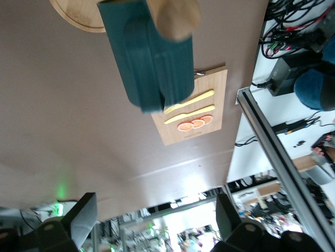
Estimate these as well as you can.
- Need to align with the cup located at 175,19: what's my horizontal and vertical correction? Answer in centimetres.
- 1.3 cm right, 12.3 cm up.
